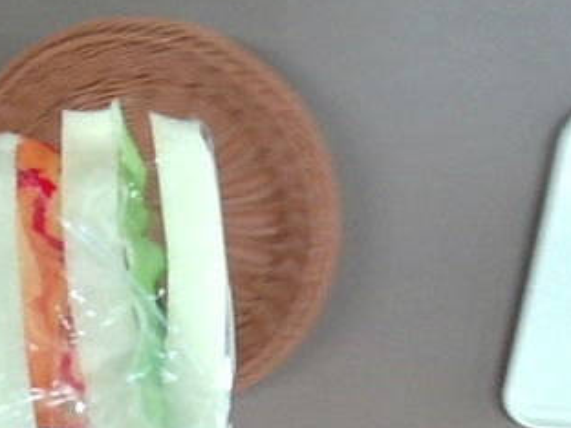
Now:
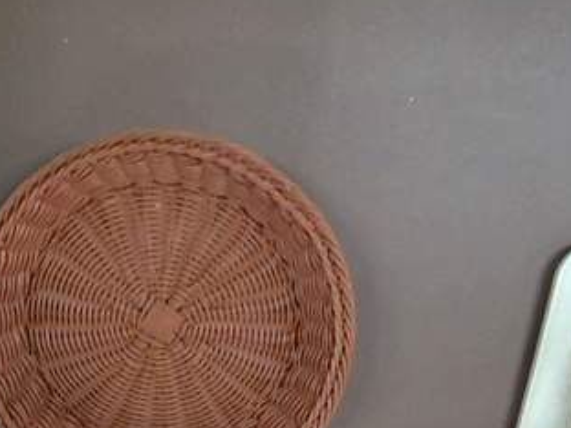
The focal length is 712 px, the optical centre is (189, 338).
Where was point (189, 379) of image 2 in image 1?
hidden
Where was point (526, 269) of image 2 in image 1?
[527, 138]
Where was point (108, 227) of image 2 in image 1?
hidden
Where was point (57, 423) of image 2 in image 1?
hidden
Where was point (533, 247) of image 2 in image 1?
[535, 113]
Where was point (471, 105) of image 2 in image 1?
out of view
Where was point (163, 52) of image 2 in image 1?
out of view
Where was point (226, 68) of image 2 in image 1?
out of view
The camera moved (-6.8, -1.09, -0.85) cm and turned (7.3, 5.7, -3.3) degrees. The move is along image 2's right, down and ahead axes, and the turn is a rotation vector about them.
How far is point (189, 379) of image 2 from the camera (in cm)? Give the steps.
Match in image 1: hidden, so can't triangulate
Depth by eye ≈ 58.0 cm
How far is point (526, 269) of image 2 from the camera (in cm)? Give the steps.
Match in image 1: (527, 138)
Lens distortion: small
With the camera's turn undone = (527, 138) rotated by (-7.3, -5.7, 3.3) degrees = (444, 255)
Disparity in x = 444 - 526 = -82 px
Pixels from centre = 444 - 189 = 255 px
Depth = (focal length × move right - pixels from centre × move ahead) / disparity = (712 × (-6.8) - 255 × (-0.85)) / (-82) = (-4841.6 - (-216.75)) / (-82) = -4624.85 / (-82) = 56.4 cm
